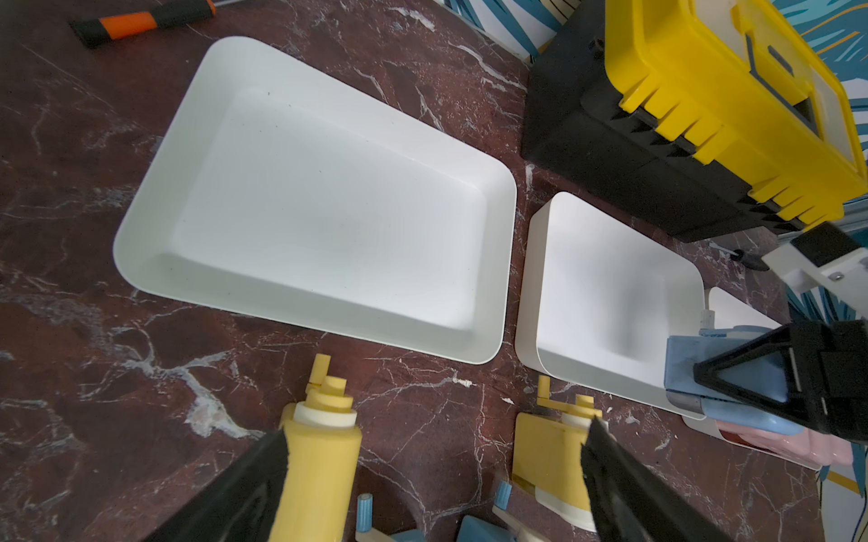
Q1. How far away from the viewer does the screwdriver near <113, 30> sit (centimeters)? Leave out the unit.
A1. 21.9

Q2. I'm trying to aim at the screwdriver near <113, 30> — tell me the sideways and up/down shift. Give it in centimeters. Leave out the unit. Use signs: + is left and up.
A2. [+23.1, +13.4]

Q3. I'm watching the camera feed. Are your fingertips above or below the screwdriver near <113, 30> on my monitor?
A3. below

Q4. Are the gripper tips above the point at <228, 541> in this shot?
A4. yes

